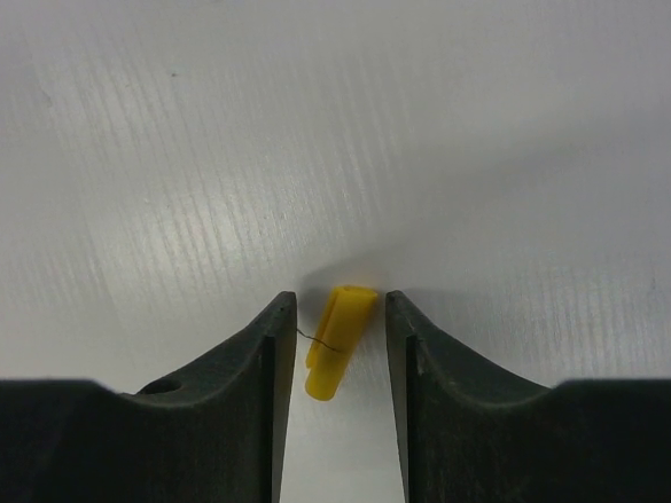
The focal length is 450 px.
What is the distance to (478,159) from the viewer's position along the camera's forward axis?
0.138 m

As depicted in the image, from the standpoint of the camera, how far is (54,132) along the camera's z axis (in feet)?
0.513

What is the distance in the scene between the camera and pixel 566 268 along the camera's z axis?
140mm

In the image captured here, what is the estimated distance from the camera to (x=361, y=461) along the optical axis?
0.165 m

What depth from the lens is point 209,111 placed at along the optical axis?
0.147 m

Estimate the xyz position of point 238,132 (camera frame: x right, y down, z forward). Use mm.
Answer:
(-32, -39, 147)

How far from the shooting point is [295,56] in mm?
140

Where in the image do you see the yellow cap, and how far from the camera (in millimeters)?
(338, 342), 150 millimeters

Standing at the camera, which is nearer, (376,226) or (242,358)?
(242,358)

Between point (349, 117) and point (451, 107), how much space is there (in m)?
0.031

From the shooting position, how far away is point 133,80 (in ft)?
0.488

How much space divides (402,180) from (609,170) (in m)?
0.062

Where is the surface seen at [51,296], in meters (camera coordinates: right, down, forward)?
(-0.107, 0.017, 0.170)

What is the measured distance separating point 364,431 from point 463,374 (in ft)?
0.308

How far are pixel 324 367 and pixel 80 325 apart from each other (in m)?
0.095

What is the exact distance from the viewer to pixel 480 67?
13.2 cm

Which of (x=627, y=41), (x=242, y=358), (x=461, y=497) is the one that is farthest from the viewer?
(x=627, y=41)

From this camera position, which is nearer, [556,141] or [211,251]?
[556,141]
